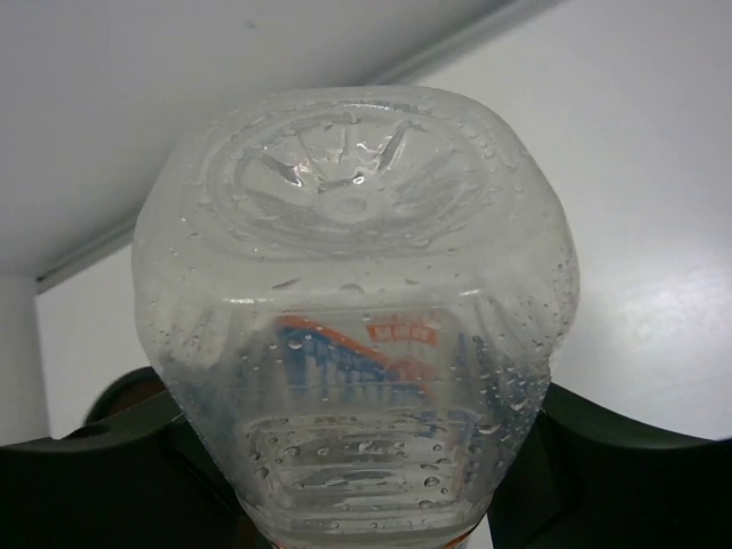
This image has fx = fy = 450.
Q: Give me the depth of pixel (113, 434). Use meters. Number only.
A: 0.071
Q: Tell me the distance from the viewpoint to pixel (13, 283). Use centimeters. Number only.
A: 86.4
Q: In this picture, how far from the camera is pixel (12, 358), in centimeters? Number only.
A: 81.5
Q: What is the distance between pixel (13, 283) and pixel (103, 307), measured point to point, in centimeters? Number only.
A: 30.0
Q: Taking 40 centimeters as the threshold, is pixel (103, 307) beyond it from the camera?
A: Yes
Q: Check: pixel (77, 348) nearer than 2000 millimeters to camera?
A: Yes
